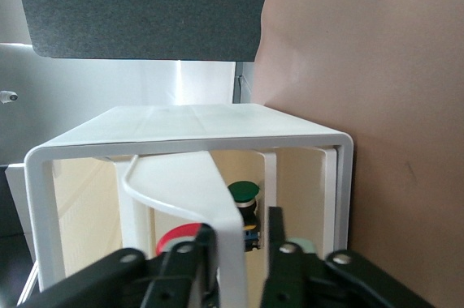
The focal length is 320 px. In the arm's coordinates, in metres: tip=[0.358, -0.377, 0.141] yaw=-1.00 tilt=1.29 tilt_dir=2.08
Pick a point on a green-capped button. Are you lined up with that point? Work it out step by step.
Green-capped button: at (244, 192)
Spot straight below the gripper: (463, 205)
Offset right in the picture ≈ -0.194 m
Offset up in the picture ≈ -0.030 m (measured in the arm's xy plane; from this camera angle, the point appears above the landing spot)
Picture right, in the arm's axes = (cos(yaw), sin(yaw)) = (cos(-1.00), sin(-1.00)) = (0.540, -0.841)
Picture up, in the arm's axes = (-sin(yaw), cos(yaw)) = (0.841, 0.540)
Move = offset right × picture right + offset up × picture up = -0.194 × (0.540, -0.841) + (-0.030) × (0.841, 0.540) = (-0.130, 0.147) m
Target = tip + move = (0.358, -0.377) + (-0.130, 0.147) = (0.228, -0.230) m
Distance to move = √((-0.130)² + 0.147²) = 0.196 m
Lined up (within 0.02 m)? 0.196 ≥ 0.02, so no
